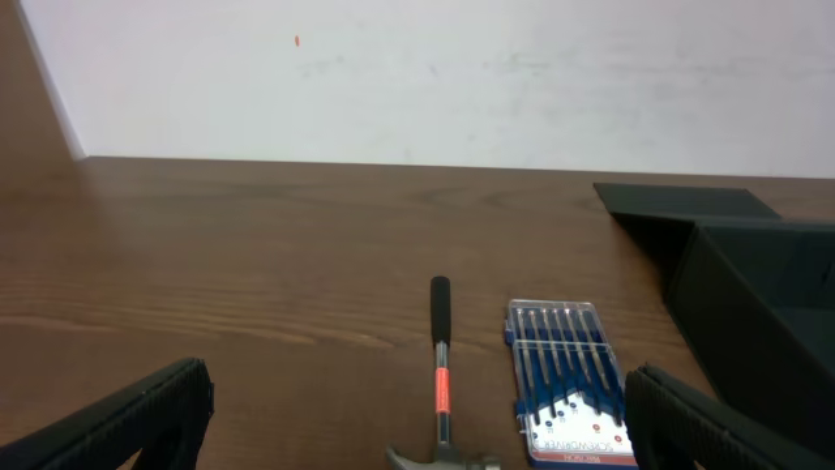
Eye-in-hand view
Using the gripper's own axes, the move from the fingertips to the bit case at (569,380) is 10 cm right, 14 cm down and 14 cm forward.
